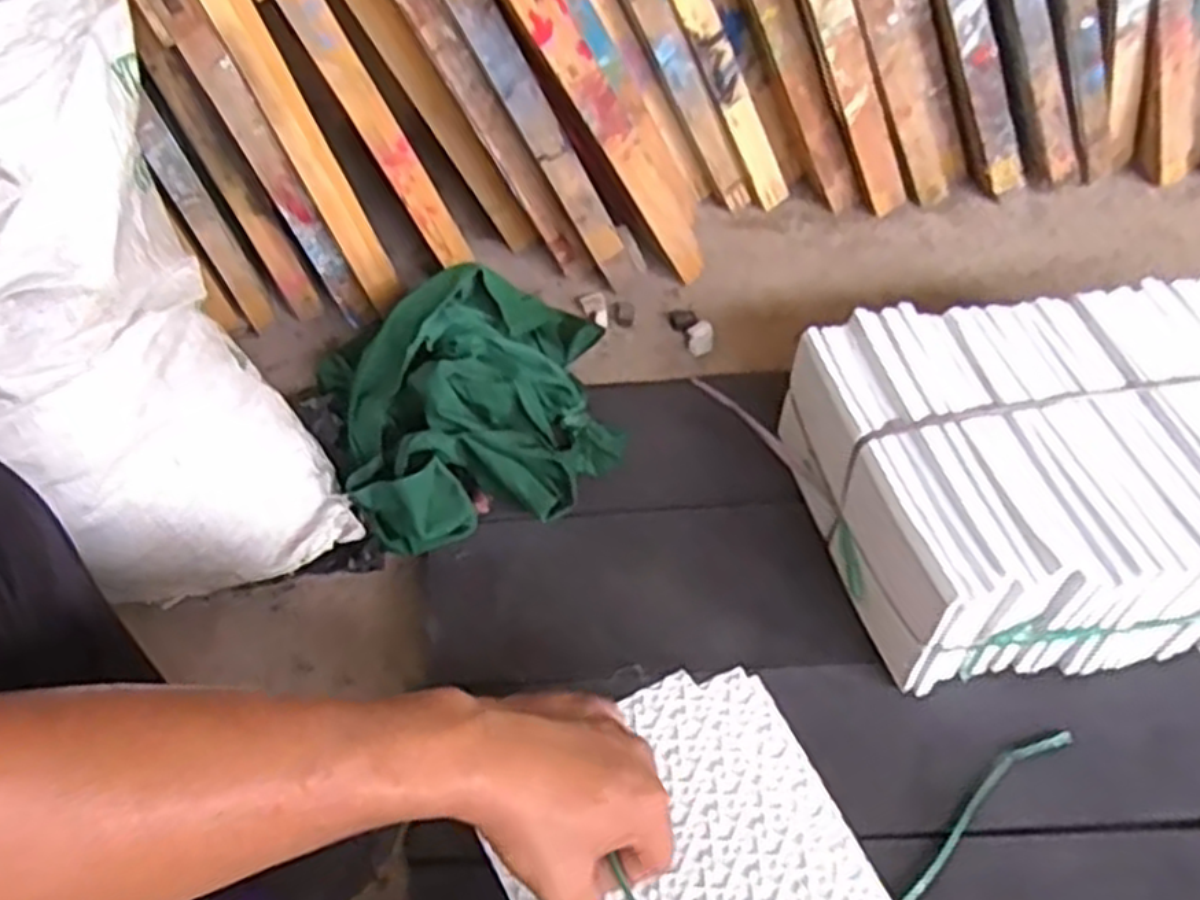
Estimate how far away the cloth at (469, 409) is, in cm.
96.4
